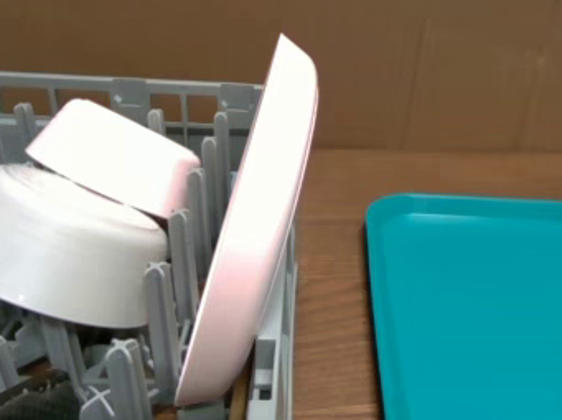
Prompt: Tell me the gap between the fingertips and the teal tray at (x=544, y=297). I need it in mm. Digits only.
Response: 344

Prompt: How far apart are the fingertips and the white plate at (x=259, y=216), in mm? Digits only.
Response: 94

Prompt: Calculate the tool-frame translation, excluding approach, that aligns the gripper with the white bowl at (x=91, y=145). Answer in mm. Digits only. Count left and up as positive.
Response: (153, -38)

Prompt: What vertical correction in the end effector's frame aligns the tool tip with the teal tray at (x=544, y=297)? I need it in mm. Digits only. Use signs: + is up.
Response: -162

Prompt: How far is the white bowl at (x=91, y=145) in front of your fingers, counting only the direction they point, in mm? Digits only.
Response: 247

